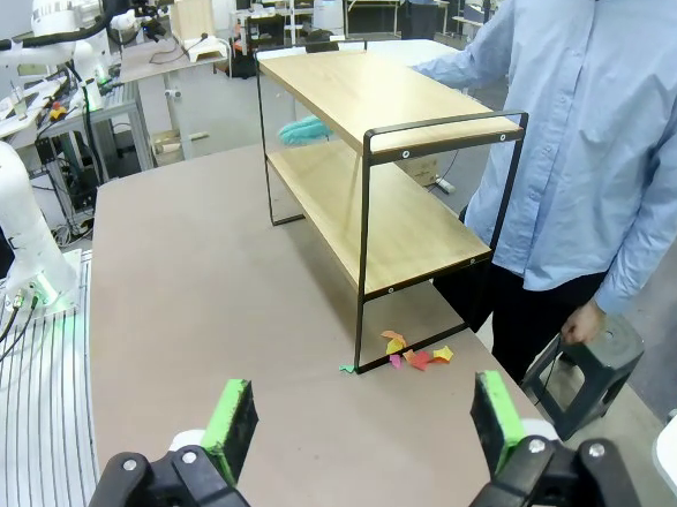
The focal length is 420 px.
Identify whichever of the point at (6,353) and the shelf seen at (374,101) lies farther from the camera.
The point at (6,353).

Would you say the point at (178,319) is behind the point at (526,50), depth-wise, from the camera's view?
Yes.

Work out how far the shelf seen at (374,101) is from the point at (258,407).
42.1 cm.

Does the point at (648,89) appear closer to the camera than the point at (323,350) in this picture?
Yes.

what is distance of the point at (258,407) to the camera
54.2 cm.

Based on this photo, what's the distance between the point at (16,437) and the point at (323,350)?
62.3 cm.

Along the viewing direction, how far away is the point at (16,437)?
57.5 cm.

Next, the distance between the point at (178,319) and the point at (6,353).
49.4 cm.

